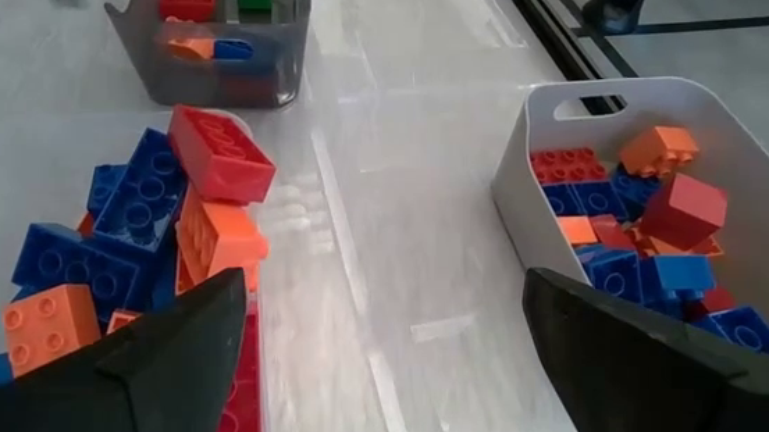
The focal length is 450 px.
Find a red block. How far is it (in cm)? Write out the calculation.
Position in the image: (686, 211)
Edges: (672, 244), (699, 180)
Size in pixels = sqrt((699 - 672)^2 + (244 - 180)^2) = 69 px
Physical size ≈ 4.2 cm
Distance from the camera = focal length * physical size / size in pixels = 450 * 4.2 / 69 = 27.4 cm
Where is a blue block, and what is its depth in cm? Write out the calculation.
Position in the image: (135, 222)
Edges: (121, 248), (173, 154)
Size in pixels = sqrt((173 - 121)^2 + (248 - 154)^2) = 107 px
Physical size ≈ 5.6 cm
Distance from the camera = focal length * physical size / size in pixels = 450 * 5.6 / 107 = 23.6 cm
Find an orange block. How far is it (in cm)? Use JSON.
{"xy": [52, 327], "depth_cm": 19.8}
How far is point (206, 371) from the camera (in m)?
0.084
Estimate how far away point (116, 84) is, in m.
0.380
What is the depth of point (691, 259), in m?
0.252
